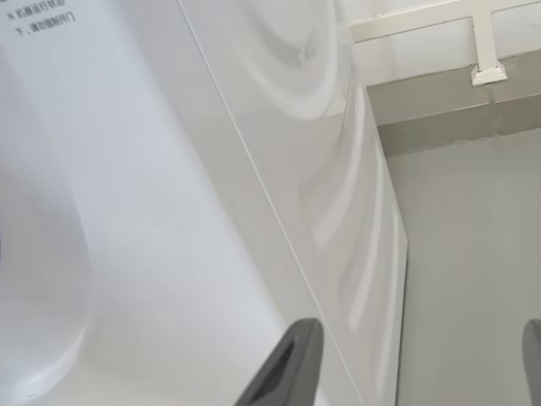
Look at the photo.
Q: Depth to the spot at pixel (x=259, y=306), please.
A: Maybe 0.318 meters.
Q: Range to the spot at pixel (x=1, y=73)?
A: About 0.295 meters.
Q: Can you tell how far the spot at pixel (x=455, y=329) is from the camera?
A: 0.618 meters.
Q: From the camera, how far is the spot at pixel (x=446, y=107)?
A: It's about 1.062 meters away.
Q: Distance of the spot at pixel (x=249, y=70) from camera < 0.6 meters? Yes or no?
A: yes
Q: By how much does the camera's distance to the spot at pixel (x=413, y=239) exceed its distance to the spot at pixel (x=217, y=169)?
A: The spot at pixel (x=413, y=239) sits 0.539 meters further back.
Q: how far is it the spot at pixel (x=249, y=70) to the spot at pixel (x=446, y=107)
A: About 0.815 meters apart.
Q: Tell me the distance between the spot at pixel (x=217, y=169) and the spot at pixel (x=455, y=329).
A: Best guess: 0.457 meters.
